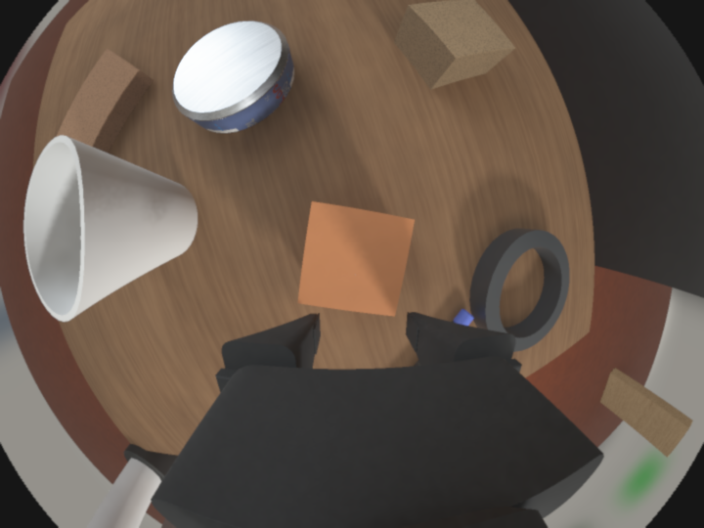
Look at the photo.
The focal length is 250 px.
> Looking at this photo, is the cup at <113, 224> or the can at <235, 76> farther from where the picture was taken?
the can
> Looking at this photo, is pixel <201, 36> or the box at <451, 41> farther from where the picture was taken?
pixel <201, 36>
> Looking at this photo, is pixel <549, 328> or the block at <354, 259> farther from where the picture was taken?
pixel <549, 328>
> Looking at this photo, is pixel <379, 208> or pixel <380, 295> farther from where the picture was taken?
pixel <379, 208>
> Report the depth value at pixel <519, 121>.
15.5 centimeters
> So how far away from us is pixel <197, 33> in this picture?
11.9 centimeters
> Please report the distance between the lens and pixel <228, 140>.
14.5 centimeters
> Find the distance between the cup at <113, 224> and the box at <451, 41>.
20.2 centimeters
